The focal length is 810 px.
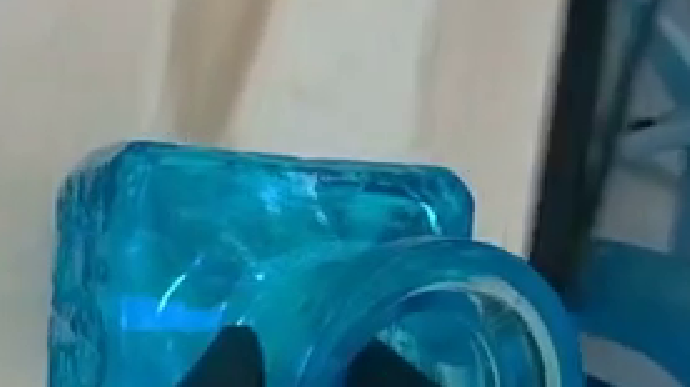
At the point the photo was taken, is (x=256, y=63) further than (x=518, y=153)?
No

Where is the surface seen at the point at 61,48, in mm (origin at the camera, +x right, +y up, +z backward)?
(-74, 38, -205)

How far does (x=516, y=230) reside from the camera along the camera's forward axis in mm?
280

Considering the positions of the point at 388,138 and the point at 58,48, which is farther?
the point at 388,138

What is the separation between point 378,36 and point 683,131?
134.8cm

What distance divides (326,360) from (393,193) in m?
0.045

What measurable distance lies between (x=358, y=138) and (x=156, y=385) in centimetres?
14.1

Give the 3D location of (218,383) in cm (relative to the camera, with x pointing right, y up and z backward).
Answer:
(-1.4, -2.1, -8.6)

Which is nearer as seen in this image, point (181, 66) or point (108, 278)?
point (108, 278)

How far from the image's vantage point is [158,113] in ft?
0.716

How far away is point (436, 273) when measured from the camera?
110 millimetres

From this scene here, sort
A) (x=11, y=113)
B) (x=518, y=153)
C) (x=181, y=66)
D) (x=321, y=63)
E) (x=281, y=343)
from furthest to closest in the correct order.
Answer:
(x=518, y=153) → (x=321, y=63) → (x=181, y=66) → (x=11, y=113) → (x=281, y=343)

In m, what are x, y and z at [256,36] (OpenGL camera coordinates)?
(-0.026, 0.045, -0.233)

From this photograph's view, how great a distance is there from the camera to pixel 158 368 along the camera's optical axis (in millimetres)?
121

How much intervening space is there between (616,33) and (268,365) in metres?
0.231

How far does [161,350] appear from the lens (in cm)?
12.2

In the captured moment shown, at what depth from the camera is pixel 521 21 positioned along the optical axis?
11.08 inches

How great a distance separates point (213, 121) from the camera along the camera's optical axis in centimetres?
22.6

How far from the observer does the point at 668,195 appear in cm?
157.1

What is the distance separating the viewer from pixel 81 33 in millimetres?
208

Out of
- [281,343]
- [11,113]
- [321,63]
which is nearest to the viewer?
[281,343]

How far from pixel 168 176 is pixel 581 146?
197mm

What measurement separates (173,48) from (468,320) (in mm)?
137
